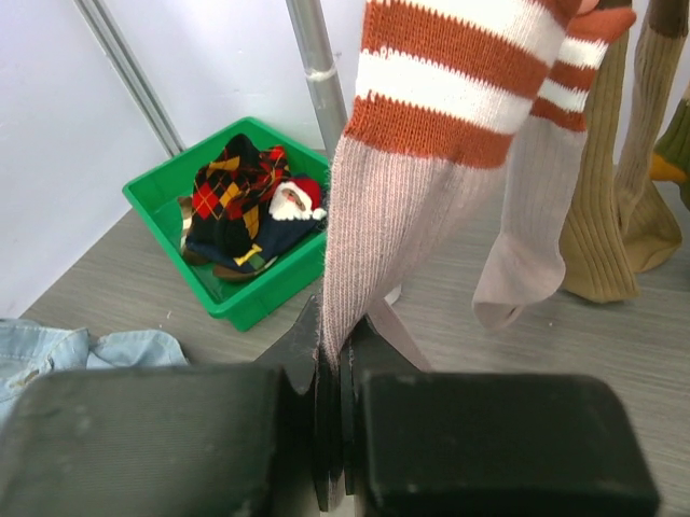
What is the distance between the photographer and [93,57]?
27.46 inches

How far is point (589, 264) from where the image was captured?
363 millimetres

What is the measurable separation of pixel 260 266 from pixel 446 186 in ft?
1.428

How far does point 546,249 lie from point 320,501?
222mm

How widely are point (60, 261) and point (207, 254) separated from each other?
13.95 inches

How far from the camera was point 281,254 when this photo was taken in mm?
547

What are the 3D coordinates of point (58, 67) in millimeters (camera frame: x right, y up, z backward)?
(-452, 299, -655)

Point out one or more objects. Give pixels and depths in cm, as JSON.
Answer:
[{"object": "beige ribbed sock", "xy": [421, 183], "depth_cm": 10.2}]

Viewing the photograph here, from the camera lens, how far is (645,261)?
0.418 meters

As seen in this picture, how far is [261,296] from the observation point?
467 mm

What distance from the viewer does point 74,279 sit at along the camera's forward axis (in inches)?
24.83

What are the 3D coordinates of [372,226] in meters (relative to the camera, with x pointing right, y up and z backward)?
(0.006, 0.007, -0.099)

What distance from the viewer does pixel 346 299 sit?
0.099 metres

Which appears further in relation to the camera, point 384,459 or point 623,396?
point 623,396

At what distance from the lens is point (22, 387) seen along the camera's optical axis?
1.407 feet

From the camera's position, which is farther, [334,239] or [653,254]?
[653,254]

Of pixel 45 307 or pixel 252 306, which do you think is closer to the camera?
pixel 252 306

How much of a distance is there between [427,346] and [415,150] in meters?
0.348
